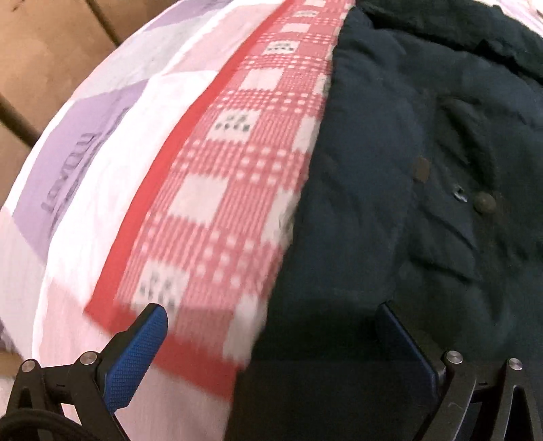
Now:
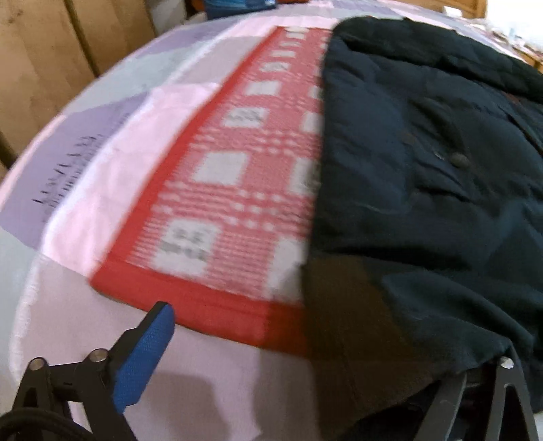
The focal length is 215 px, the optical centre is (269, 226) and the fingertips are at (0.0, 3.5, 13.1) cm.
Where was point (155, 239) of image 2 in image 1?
[133, 279]
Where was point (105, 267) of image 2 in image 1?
[95, 299]
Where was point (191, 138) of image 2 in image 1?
[175, 152]
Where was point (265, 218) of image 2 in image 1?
[231, 271]
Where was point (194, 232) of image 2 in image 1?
[166, 278]
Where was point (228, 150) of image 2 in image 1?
[207, 174]
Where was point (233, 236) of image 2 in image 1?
[199, 289]
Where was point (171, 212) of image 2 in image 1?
[147, 251]
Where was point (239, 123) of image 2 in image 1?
[224, 133]
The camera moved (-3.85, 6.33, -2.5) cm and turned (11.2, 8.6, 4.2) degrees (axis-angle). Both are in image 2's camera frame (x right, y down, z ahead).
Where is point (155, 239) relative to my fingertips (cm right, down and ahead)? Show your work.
In image 1: (133, 279)
Lens distortion: too large to triangulate
Estimated depth: about 14.9 cm
Right of the camera: about -8.8 cm
Down from the camera: about 1.0 cm
From the fingertips = (right, down, depth) - fingertips = (-8.8, 1.0, 14.9) - (0.0, 3.5, 13.1) = (-8.8, -2.5, 1.8) cm
Between the fingers? no
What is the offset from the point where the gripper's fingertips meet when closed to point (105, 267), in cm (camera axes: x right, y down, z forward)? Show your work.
In image 1: (95, 299)
Lens distortion: too large to triangulate
Estimated depth: about 13.8 cm
Right of the camera: about -13.7 cm
Down from the camera: about 3.4 cm
From the fingertips = (right, down, depth) - fingertips = (-13.7, 3.4, 13.8) - (0.0, 3.5, 13.1) = (-13.7, -0.1, 0.7) cm
Between the fingers? no
